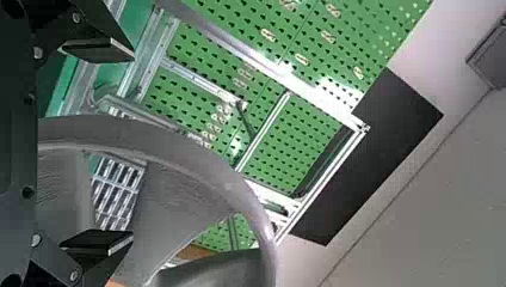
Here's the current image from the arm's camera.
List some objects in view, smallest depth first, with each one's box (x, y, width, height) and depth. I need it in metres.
1. aluminum profile frame: [61, 0, 308, 244], 0.339 m
2. green perforated metal panel: [167, 24, 103, 79], 1.116 m
3. white plastic grate: [92, 157, 52, 73], 1.136 m
4. green perforated metal panel: [184, 0, 132, 61], 1.143 m
5. green perforated metal panel: [142, 68, 100, 86], 1.187 m
6. green perforated metal panel: [283, 0, 147, 109], 1.247 m
7. green perforated metal panel: [243, 97, 98, 98], 1.418 m
8. black rectangular panel: [292, 69, 151, 176], 1.549 m
9. green perforated metal panel: [193, 222, 39, 30], 1.594 m

